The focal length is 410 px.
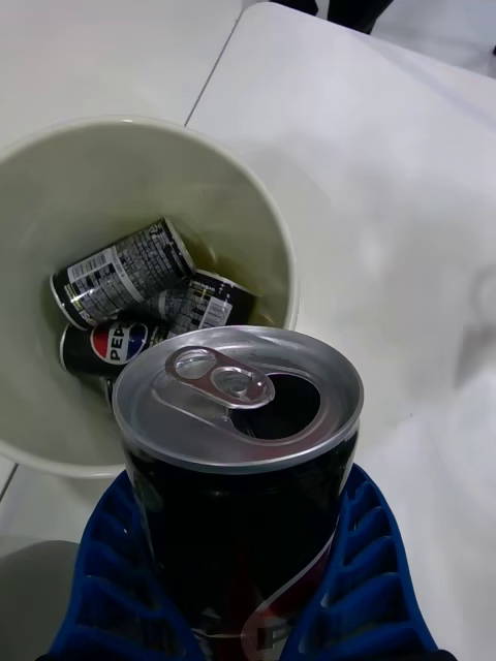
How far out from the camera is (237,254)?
1.005 feet

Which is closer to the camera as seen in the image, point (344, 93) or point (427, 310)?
point (427, 310)

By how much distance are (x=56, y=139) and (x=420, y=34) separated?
5.692 ft

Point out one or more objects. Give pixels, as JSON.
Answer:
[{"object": "can", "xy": [241, 454]}]

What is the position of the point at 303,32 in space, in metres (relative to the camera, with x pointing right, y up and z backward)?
(0.077, 0.406, -0.543)

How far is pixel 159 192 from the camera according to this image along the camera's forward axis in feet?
0.986

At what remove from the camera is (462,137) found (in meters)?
0.518

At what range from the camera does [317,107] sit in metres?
0.518

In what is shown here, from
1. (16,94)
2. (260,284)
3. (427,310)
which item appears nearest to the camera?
(260,284)

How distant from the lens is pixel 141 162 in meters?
0.275

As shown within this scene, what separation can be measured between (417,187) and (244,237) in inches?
12.69

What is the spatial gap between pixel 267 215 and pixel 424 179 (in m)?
0.355

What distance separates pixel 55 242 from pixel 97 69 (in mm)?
343

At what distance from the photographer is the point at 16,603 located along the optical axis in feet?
1.275

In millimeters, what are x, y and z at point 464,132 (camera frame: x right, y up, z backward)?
(281, 258, -519)

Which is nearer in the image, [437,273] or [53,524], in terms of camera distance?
[53,524]

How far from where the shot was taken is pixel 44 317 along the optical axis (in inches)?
12.94

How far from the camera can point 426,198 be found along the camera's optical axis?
49.6 cm
